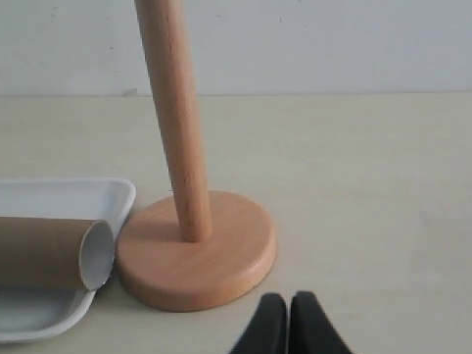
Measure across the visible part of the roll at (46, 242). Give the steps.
Real span ≈ 4.7 cm
Endpoints: (45, 286), (48, 218)
Apparent span = sqrt((48 - 45)^2 + (286 - 218)^2) = 68 px
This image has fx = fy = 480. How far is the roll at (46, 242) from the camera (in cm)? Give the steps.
Distance from the camera = focal length * real span / apparent span = 480 * 4.7 / 68 = 33.2 cm
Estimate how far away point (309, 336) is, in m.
0.09
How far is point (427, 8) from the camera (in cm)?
59.9
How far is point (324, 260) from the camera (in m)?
0.39
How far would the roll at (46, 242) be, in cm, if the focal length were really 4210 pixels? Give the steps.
Distance from the camera = focal length * real span / apparent span = 4210 * 4.7 / 68 = 291.0 cm
